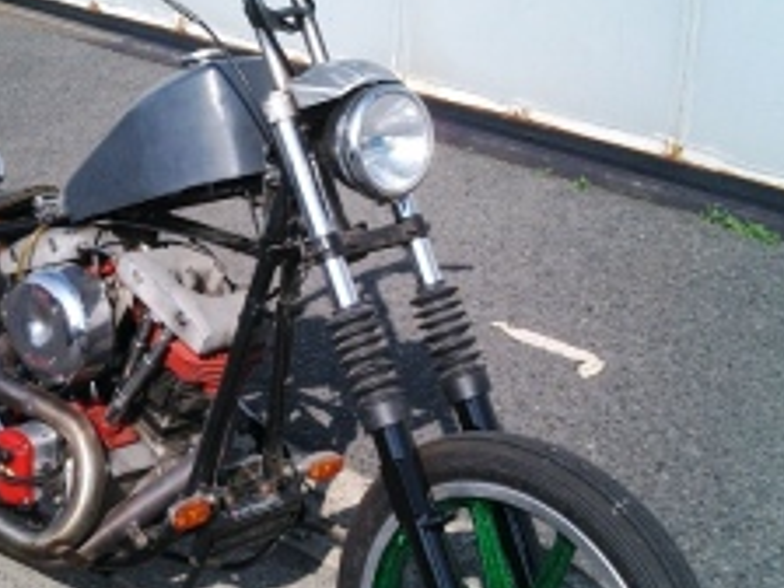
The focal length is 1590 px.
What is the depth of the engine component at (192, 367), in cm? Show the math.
Endpoints: (165, 356), (222, 374)
True size ≈ 9.8 cm
Size in the image = sqrt((222 - 165)^2 + (374 - 356)^2) = 60 px
Depth = focal length * true size / size in the image = 1590 * 9.8 / 60 = 259.7 cm
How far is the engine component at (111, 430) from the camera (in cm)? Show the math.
Endpoints: (95, 403), (122, 448)
True size ≈ 8.9 cm
Size in the image = sqrt((122 - 95)^2 + (448 - 403)^2) = 52 px
Depth = focal length * true size / size in the image = 1590 * 8.9 / 52 = 272.1 cm
